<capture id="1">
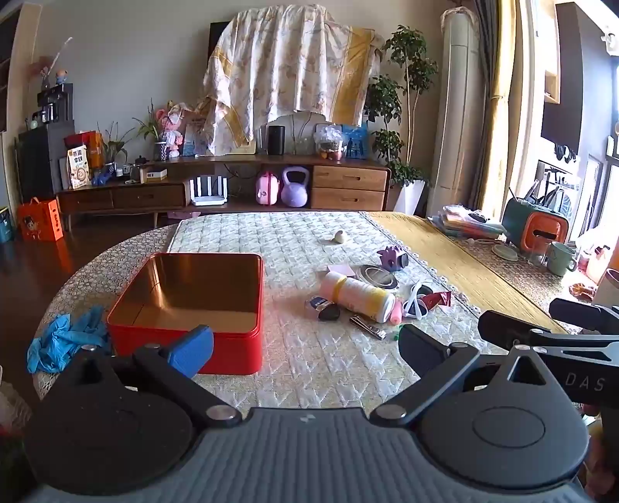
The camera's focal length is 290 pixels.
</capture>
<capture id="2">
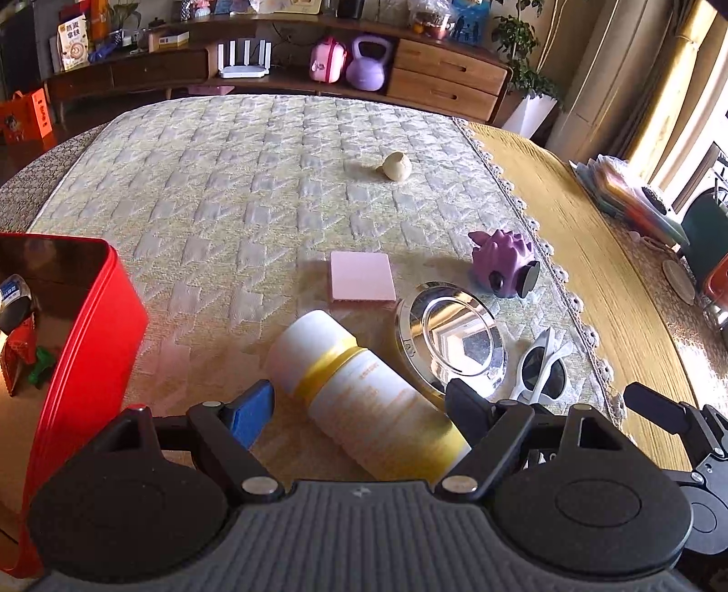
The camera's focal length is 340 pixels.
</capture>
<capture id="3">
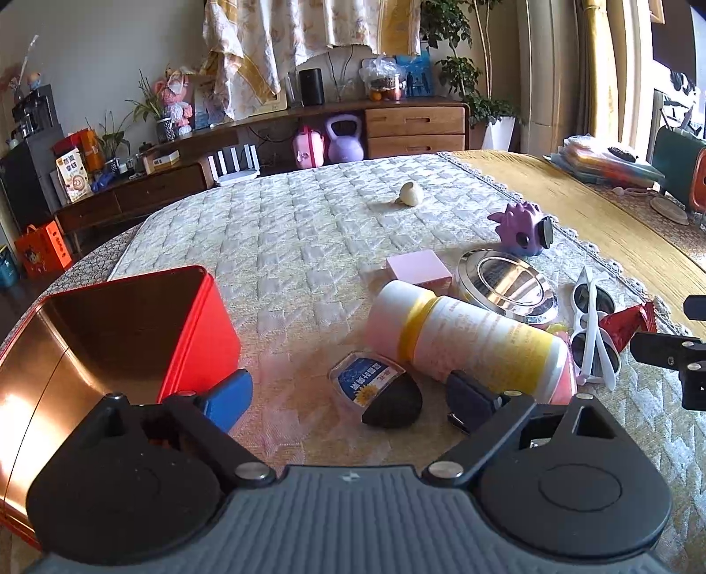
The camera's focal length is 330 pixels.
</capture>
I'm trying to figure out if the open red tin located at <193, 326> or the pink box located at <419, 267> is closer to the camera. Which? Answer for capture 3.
The open red tin is closer.
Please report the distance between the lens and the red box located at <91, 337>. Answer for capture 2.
13cm.
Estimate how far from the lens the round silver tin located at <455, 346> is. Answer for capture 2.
That's 18cm.
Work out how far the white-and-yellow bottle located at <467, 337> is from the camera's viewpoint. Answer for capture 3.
Around 15cm.
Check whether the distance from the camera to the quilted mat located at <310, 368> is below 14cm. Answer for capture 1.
no
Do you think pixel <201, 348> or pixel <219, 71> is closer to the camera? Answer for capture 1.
Pixel <201, 348> is closer.
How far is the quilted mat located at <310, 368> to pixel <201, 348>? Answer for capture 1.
It comes to 23cm.
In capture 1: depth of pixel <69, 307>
Its depth is about 37cm.
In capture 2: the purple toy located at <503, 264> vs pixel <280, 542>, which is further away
The purple toy located at <503, 264> is deeper.
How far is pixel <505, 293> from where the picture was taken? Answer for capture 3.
Around 19cm.
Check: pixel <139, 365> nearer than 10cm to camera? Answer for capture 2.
no
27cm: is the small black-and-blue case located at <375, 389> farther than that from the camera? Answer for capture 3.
no
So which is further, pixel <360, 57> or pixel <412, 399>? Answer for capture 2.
That would be pixel <360, 57>.
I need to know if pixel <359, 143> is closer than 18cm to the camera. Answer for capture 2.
no
